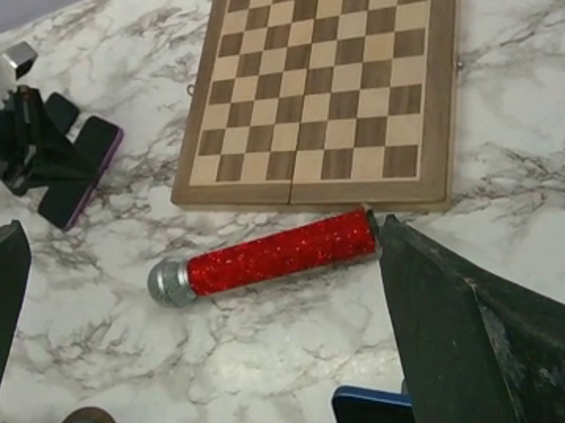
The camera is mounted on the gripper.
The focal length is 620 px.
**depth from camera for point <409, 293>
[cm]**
12.9 cm

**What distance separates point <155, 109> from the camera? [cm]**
74.9 cm

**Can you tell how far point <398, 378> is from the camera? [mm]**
527 mm

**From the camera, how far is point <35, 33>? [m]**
0.923 m

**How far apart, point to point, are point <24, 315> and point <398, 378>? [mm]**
456 mm

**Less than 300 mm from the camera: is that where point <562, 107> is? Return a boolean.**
false

